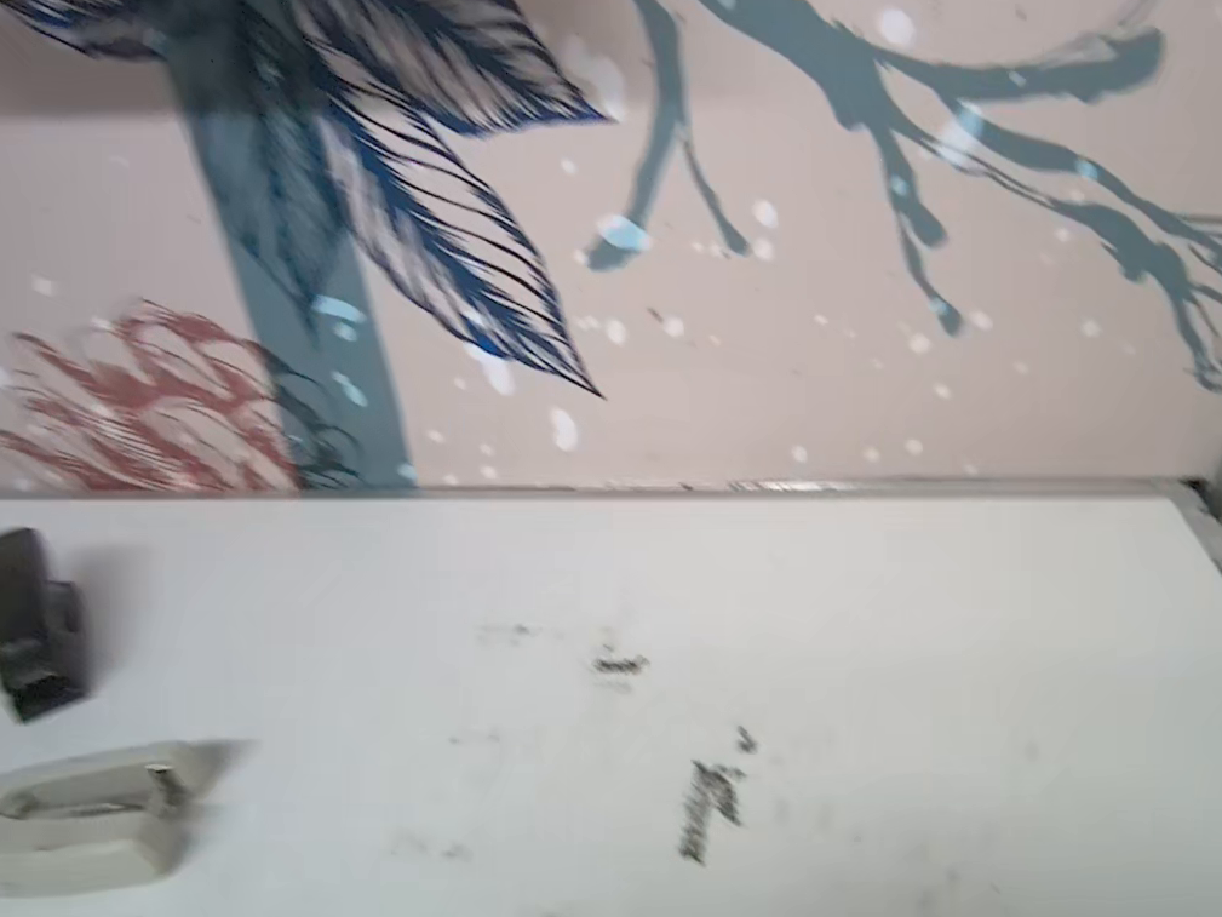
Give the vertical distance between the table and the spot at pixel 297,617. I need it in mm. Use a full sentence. Relative to the table, the height of the spot at pixel 297,617 is 0 mm.
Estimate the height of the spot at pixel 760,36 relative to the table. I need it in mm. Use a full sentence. The spot at pixel 760,36 is 242 mm above the table.
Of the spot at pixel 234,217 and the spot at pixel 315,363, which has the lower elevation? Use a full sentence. The one that's lower is the spot at pixel 315,363.
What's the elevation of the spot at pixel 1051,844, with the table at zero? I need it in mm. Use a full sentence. Relative to the table, the height of the spot at pixel 1051,844 is 0 mm.
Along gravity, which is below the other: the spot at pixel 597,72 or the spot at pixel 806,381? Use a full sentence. Of the spot at pixel 597,72 and the spot at pixel 806,381, the spot at pixel 806,381 is lower.
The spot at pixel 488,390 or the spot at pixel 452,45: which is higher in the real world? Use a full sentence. Of the spot at pixel 488,390 and the spot at pixel 452,45, the spot at pixel 452,45 is higher.
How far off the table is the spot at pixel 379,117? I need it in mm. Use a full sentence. Measured up from the table, the spot at pixel 379,117 is at 208 mm.
